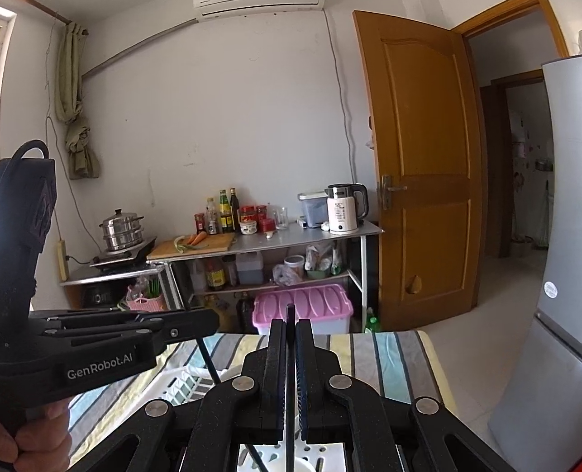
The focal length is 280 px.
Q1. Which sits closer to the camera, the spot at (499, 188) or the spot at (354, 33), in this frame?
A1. The spot at (354, 33).

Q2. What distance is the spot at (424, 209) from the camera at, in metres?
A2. About 1.46 m.

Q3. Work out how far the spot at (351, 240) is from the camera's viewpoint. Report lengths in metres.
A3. About 1.72 m.

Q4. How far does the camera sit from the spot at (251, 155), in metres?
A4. About 1.66 m.

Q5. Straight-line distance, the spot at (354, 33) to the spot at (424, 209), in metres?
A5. About 1.28 m.

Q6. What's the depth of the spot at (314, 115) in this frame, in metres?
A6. About 1.64 m.

